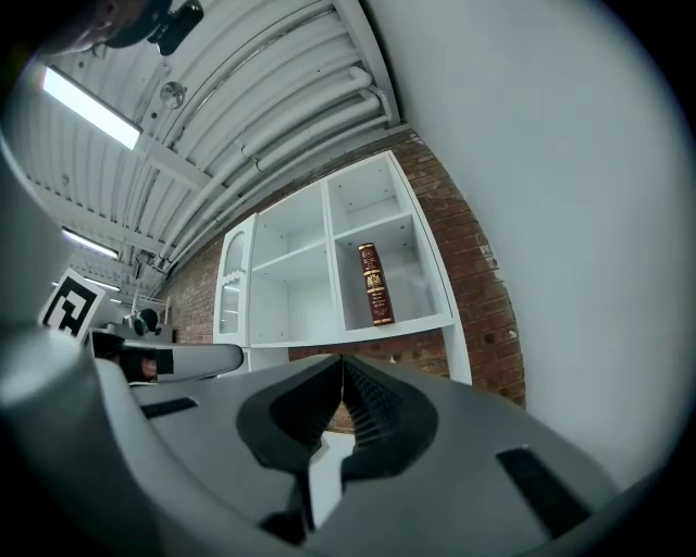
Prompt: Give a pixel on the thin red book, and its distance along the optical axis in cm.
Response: [375, 284], 41 cm

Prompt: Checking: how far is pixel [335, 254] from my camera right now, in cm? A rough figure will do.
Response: The camera is 51 cm from pixel [335, 254].

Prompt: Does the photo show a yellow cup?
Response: no

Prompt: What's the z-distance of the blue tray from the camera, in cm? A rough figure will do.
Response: I can't tell, because I don't see any blue tray.

